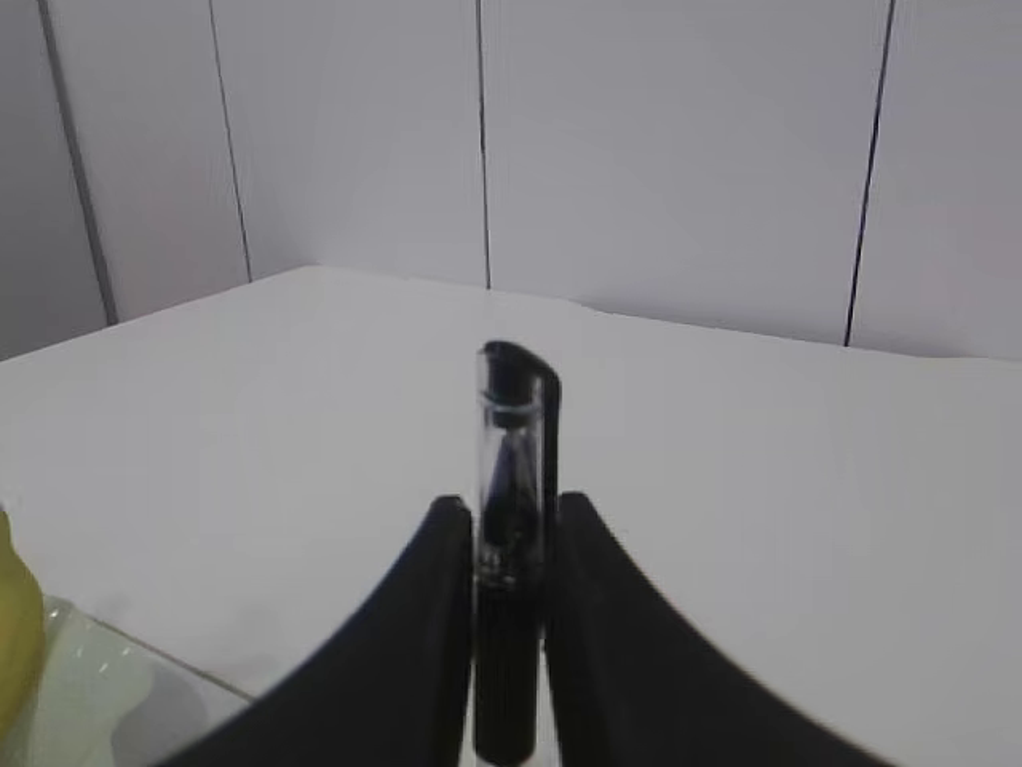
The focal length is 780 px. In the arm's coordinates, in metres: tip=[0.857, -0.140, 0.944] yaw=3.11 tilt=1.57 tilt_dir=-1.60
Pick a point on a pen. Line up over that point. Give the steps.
Pen: pixel (511, 529)
Where the gripper would land: (506, 516)
Error right in the image ≈ 0.000 m
Error up in the image ≈ -0.011 m
Image right, in the arm's axes = (cos(yaw), sin(yaw)) = (cos(3.11), sin(3.11)) = (-1.000, 0.032)
Image up, in the arm's axes = (-sin(yaw), cos(yaw)) = (-0.032, -1.000)
Move = error right × image right + error up × image up = 0.000 × (-1.000, 0.032) + (-0.011) × (-0.032, -1.000) = (0.000, 0.011) m
Target = tip + move = (0.857, -0.140) + (0.000, 0.011) = (0.857, -0.129) m
Distance to move = √(0.000² + 0.011²) = 0.011 m
Already lined up (within 0.02 m)? 0.011 < 0.02, so yes
